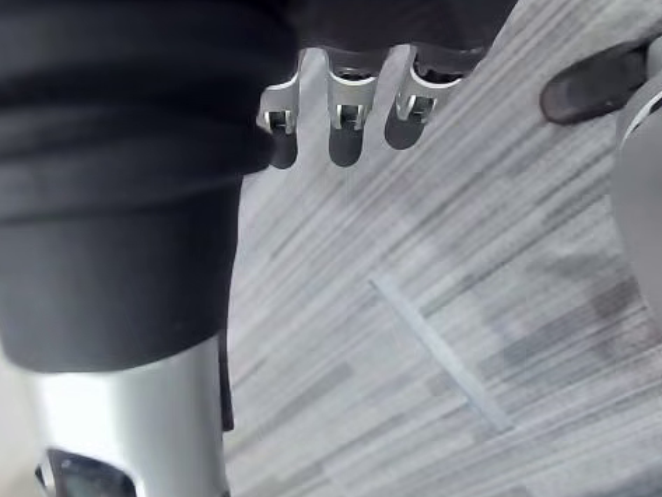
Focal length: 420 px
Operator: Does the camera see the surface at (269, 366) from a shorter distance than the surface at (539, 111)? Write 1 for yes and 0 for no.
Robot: 0
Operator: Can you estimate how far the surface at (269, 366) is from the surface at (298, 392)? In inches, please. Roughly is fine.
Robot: 3
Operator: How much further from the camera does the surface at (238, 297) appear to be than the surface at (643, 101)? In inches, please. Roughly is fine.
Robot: 20
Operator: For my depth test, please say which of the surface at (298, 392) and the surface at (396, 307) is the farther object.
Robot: surface at (298, 392)
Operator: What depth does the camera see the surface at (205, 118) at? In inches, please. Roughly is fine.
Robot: 2
